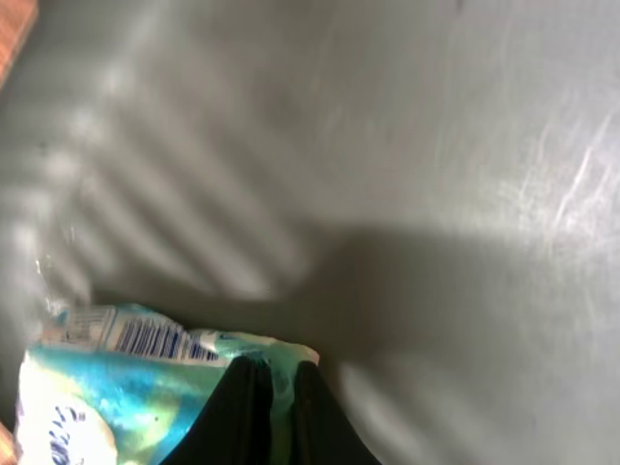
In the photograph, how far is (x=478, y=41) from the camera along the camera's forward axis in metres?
0.082

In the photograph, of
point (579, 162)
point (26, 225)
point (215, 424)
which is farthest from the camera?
point (26, 225)

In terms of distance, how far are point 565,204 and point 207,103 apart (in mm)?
78

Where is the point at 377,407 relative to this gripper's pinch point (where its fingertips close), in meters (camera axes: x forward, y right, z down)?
(0.013, 0.027, 0.010)

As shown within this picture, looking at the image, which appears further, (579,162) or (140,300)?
(140,300)

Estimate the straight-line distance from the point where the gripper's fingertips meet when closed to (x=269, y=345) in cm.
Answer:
1.2

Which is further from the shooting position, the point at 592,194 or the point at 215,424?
the point at 592,194

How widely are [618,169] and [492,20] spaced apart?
3.7cm

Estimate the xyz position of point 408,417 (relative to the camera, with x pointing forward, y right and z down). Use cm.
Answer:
(10.6, 2.4, 4.6)

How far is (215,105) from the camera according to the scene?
0.095 metres

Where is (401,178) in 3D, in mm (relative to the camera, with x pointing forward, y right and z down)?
(92, 19, -11)

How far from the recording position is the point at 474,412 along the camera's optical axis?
10.2cm

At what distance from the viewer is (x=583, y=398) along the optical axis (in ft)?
0.315

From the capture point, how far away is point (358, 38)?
0.086m

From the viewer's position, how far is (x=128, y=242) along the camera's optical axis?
110 mm

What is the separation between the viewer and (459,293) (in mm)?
96

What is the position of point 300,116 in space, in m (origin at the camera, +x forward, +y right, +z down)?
(0.093, -0.002, -0.025)

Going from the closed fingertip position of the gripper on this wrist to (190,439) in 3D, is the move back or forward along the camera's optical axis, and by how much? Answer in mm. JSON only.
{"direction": "back", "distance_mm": 36}

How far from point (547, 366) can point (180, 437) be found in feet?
0.267

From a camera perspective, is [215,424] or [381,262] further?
[381,262]

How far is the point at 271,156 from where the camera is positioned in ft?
0.315

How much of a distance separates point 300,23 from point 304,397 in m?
0.074

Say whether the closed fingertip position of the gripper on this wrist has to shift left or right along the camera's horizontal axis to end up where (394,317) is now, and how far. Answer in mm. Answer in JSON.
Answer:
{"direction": "right", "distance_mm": 29}

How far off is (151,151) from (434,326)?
0.261 ft

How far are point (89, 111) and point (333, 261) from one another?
0.230 feet

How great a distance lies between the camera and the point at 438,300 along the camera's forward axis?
97mm

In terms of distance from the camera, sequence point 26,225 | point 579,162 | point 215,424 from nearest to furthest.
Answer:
point 215,424, point 579,162, point 26,225
